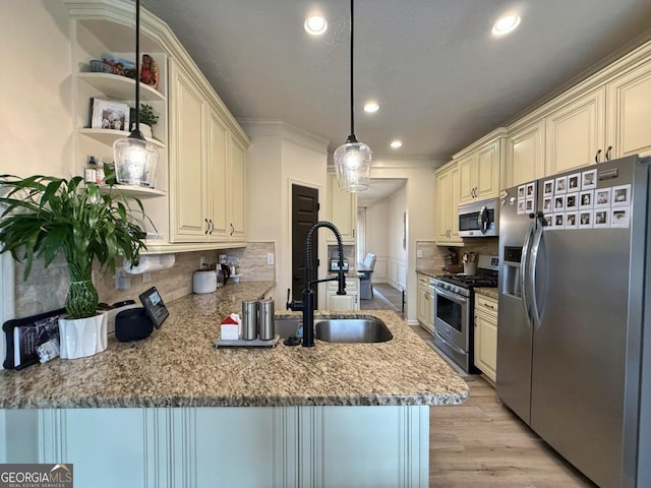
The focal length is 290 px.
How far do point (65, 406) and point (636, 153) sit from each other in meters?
2.94

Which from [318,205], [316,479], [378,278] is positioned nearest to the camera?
[316,479]

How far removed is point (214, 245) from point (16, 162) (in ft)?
4.03

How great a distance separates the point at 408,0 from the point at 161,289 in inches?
95.4

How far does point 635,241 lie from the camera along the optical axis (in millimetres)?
1411

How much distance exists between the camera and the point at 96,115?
4.60 ft

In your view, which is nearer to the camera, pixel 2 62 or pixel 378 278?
pixel 2 62

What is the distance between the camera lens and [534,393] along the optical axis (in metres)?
2.02

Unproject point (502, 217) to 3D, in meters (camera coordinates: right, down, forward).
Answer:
(1.50, -0.23, 2.43)

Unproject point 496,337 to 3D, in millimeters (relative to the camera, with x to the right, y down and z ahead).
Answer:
(1515, 823, 2537)

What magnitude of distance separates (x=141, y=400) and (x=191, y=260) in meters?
1.96

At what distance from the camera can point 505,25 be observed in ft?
5.70

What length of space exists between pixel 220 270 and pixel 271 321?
196cm

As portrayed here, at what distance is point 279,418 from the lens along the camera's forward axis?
98cm

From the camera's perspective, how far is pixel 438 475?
175 cm

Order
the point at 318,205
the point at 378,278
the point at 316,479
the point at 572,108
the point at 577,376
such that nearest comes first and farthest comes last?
the point at 316,479, the point at 577,376, the point at 572,108, the point at 318,205, the point at 378,278

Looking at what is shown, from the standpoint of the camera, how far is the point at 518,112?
3027 millimetres

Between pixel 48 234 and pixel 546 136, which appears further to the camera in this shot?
pixel 546 136

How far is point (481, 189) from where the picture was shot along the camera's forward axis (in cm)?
337

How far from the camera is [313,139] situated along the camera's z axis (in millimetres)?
3709

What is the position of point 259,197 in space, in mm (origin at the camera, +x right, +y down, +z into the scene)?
(-756, -533, 3307)

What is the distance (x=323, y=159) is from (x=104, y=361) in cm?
336
